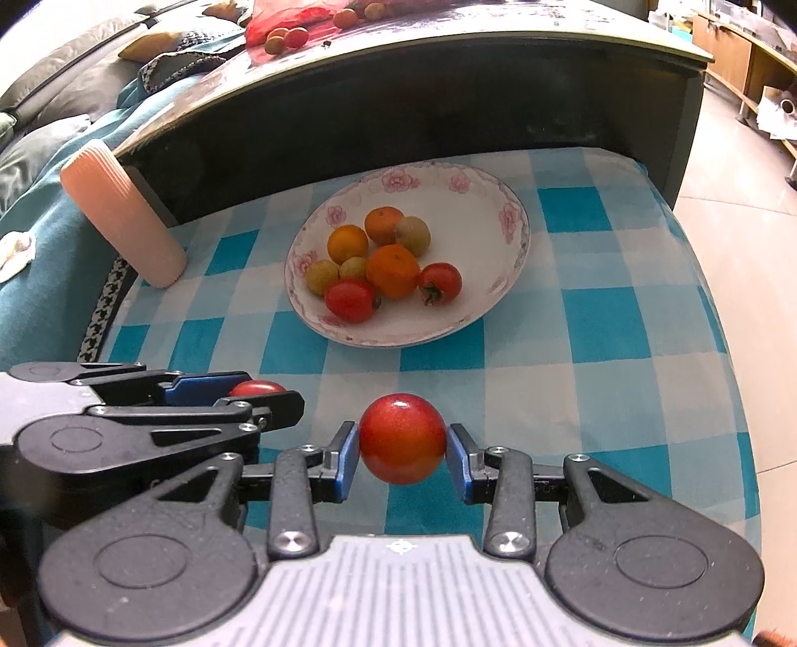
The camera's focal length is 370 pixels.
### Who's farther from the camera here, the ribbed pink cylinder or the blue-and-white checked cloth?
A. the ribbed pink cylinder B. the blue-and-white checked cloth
A. the ribbed pink cylinder

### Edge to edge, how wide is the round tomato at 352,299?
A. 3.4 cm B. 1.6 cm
A. 3.4 cm

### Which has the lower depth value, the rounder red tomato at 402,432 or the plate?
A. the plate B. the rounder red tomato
B. the rounder red tomato

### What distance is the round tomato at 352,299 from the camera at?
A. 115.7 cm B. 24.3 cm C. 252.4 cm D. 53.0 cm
B. 24.3 cm

